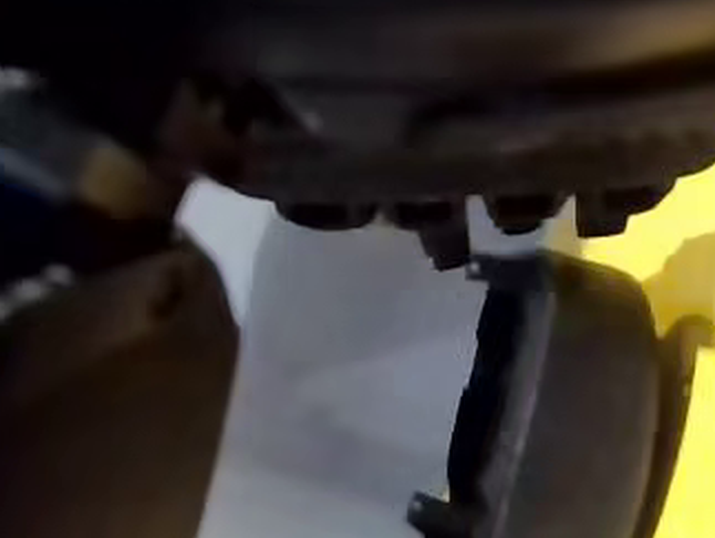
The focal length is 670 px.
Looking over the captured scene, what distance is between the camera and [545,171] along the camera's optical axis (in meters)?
0.07

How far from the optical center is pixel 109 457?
5.8 centimetres

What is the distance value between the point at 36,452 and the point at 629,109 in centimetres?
5.6

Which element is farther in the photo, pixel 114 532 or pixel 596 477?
pixel 596 477

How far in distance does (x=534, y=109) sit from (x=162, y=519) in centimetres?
5.3

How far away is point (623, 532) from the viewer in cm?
16.1

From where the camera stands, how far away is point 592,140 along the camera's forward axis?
0.206 ft

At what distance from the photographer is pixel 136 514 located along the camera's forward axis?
0.06m

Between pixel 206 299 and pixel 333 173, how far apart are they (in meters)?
0.02

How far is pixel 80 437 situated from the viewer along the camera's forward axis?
55mm

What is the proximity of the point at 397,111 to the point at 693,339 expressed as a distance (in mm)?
146

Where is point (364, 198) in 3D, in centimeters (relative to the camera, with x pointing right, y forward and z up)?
(0.1, 7.1, 0.7)

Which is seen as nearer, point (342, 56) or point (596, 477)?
point (342, 56)

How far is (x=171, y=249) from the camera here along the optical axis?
0.208ft

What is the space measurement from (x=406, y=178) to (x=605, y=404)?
120 millimetres

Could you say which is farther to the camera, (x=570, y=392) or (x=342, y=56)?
(x=570, y=392)

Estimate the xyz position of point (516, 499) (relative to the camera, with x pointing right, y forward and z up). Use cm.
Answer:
(4.0, 16.3, -5.8)

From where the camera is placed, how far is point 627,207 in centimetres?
10.2

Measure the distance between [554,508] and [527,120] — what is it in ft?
0.43

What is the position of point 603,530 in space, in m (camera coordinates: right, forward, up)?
(0.062, 0.161, -0.066)

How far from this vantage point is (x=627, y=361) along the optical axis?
165 mm
